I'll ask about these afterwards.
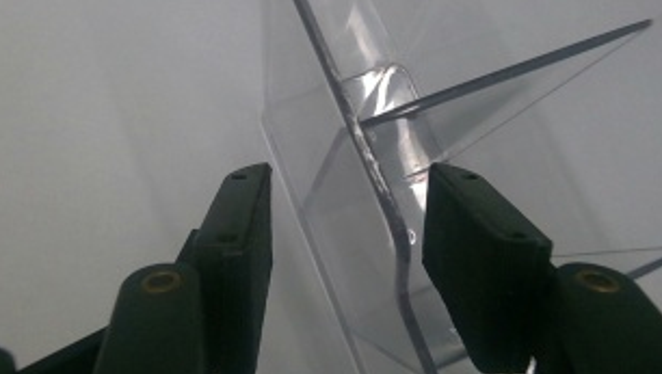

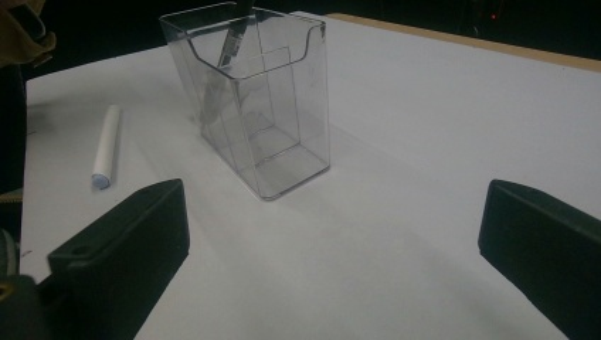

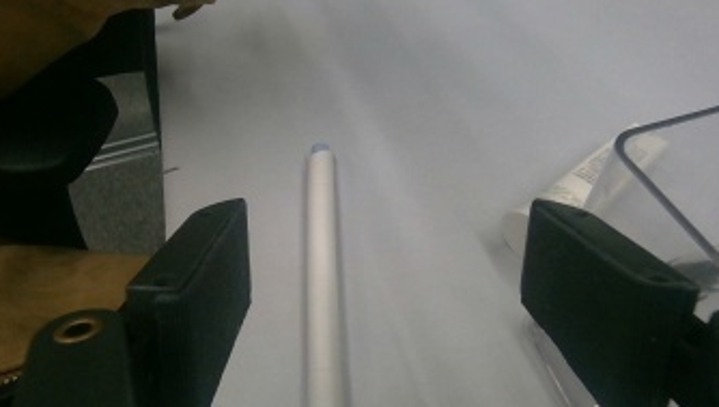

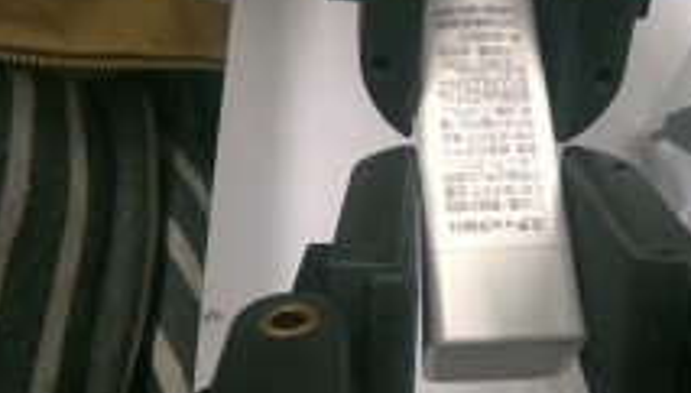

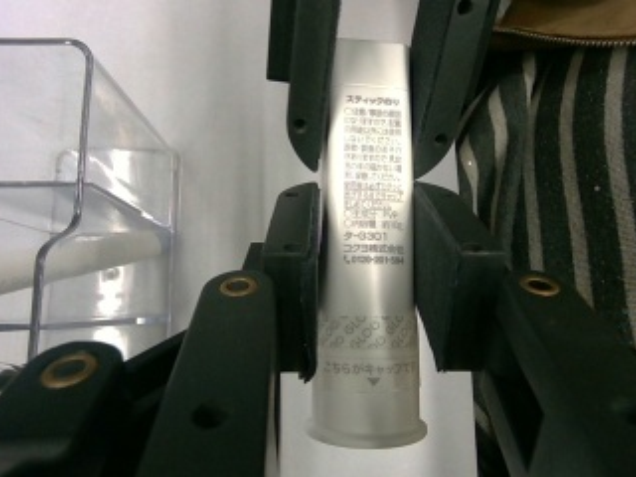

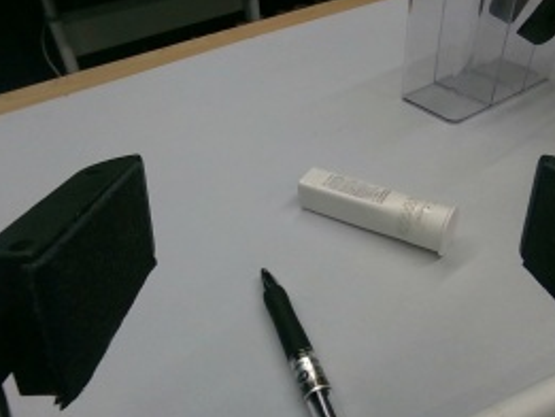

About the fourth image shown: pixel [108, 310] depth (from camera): 9.1 inches
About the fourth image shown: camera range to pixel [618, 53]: 4.0 inches
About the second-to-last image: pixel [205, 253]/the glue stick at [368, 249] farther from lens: Pixel [205, 253]
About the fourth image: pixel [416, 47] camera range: 3.9 inches
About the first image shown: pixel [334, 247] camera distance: 6.5 inches
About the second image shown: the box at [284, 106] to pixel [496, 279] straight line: 5.5 inches
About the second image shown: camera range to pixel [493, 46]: 17.7 inches
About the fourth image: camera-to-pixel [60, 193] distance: 9.0 inches
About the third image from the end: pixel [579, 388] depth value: 7.6 inches
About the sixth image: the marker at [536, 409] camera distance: 6.5 inches
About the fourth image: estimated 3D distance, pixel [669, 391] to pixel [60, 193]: 7.8 inches
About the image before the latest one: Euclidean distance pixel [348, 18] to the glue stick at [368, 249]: 7.3 inches
